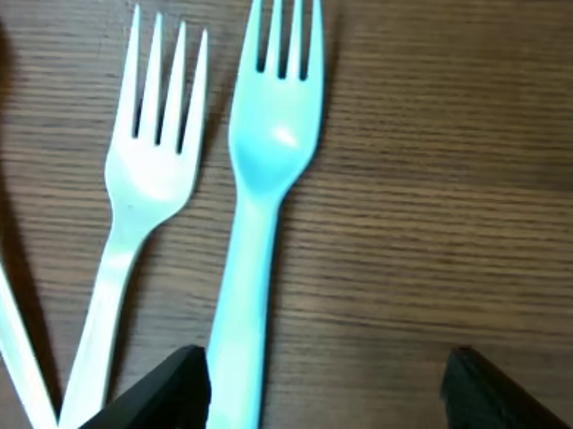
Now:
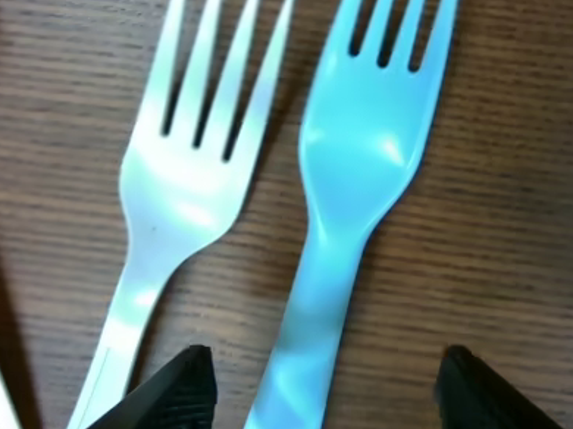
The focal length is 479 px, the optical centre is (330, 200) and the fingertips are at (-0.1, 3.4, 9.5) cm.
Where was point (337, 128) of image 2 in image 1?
[254, 126]
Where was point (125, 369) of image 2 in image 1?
[113, 317]
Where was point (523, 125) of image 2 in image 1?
[393, 114]
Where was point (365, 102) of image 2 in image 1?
[272, 104]
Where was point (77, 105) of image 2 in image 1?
[74, 120]
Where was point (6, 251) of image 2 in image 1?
[27, 231]
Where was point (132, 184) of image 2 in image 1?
[114, 176]
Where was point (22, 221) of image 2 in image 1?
[38, 208]
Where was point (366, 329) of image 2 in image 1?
[293, 279]
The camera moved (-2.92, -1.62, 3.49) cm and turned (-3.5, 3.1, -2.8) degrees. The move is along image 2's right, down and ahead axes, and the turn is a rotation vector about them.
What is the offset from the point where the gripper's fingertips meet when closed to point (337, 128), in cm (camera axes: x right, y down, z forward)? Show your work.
Match in image 1: (254, 126)
Lens distortion: small
Corrected for the turn = (254, 126) rotated by (3.5, -3.1, 2.8) degrees = (231, 90)
Parallax in x = 231 - 337 = -106 px
Pixels from centre = 231 - 330 = -99 px
Depth = (focal length · move right - pixels from centre · move ahead) / parallax = (479 · (-2.92) - (-99) · 3.49) / (-106) = (-1398.68 - (-345.51)) / (-106) = -1053.17 / (-106) = 9.9 cm
Right of the camera = (x - centre x) · depth / focal length = (337 - 330) · 9.9 / 479 = 0.1 cm
Down from the camera = (y - centre y) · depth / focal length = (128 - 200) · 9.9 / 479 = -1.5 cm
From the fingertips = (right, down, depth) - fingertips = (0.1, -1.5, 9.9) - (-0.1, 3.4, 9.5) = (0.2, -4.9, 0.4) cm
Would closing now pinch that exact spot? no
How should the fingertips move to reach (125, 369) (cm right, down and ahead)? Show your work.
Match in image 1: (113, 317)
Lens distortion: small
Corrected for the turn = (113, 317) rotated by (3.5, -3.1, 2.8) degrees = (79, 278)
Parallax in y = 278 - 369 = -91 px
Pixels from centre = 278 - 200 = 78 px
Depth = (focal length · move down - pixels from centre · move ahead) / parallax = (479 · (-1.62) - 78 · 3.49) / (-91) = (-775.98 - 272.22) / (-91) = -1048.2 / (-91) = 11.5 cm
Right of the camera = (x - centre x) · depth / focal length = (125 - 330) · 11.5 / 479 = -4.9 cm
Down from the camera = (y - centre y) · depth / focal length = (369 - 200) · 11.5 / 479 = 4.1 cm
From the fingertips = (right, down, depth) - fingertips = (-4.9, 4.1, 11.5) - (-0.1, 3.4, 9.5) = (-4.8, 0.7, 2.0) cm
Would closing now pinch that exact spot? maybe
